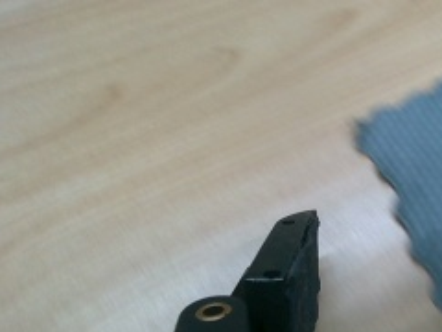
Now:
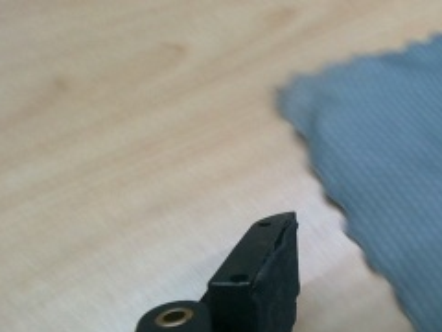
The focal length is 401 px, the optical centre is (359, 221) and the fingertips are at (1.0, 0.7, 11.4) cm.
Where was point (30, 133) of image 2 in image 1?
[82, 143]
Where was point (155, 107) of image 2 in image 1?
[207, 117]
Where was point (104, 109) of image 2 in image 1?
[155, 119]
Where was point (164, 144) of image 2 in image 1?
[215, 157]
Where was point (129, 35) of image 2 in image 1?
[184, 40]
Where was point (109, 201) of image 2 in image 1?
[156, 219]
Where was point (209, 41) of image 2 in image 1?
[264, 45]
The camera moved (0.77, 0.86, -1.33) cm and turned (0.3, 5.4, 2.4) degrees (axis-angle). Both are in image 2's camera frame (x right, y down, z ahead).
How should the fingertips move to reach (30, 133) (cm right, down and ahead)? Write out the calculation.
Same point in image 1: (82, 143)
Lens distortion: small
With the camera's turn undone = (82, 143) rotated by (-0.3, -5.4, -2.4) degrees = (19, 153)
Disparity in y = 153 − 133 = 20 px
Pixels from centre = 153 − 221 = -68 px
Depth = (focal length × move down − pixels from centre × move ahead) / disparity = (401 × 0.86 − (-68) × (-1.33)) / 20 = (344.86 − 90.44) / 20 = 254.42 / 20 = 12.7 cm
Right of the camera = (x − centre x) × depth / focal length = (30 − 359) × 12.7 / 401 = -10.4 cm
Down from the camera = (y − centre y) × depth / focal length = (133 − 221) × 12.7 / 401 = -2.8 cm
Offset = (right, down, depth) − fingertips = (-10.4, -2.8, 12.7) − (1.0, 0.7, 11.4) = (-11.4, -3.5, 1.3) cm
Would closing now pinch that exact spot? no
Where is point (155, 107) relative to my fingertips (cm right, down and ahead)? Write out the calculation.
Same point in image 1: (207, 117)
Lens distortion: small
With the camera's turn undone = (207, 117) rotated by (-0.3, -5.4, -2.4) degrees = (158, 122)
Disparity in y = 122 − 107 = 15 px
Pixels from centre = 122 − 221 = -99 px
Depth = (focal length × move down − pixels from centre × move ahead) / disparity = (401 × 0.86 − (-99) × (-1.33)) / 15 = (344.86 − 131.67) / 15 = 213.19 / 15 = 14.2 cm
Right of the camera = (x − centre x) × depth / focal length = (155 − 359) × 14.2 / 401 = -7.2 cm
Down from the camera = (y − centre y) × depth / focal length = (107 − 221) × 14.2 / 401 = -4.0 cm
Offset = (right, down, depth) − fingertips = (-7.2, -4.0, 14.2) − (1.0, 0.7, 11.4) = (-8.2, -4.7, 2.8) cm
Would closing now pinch that exact spot? no
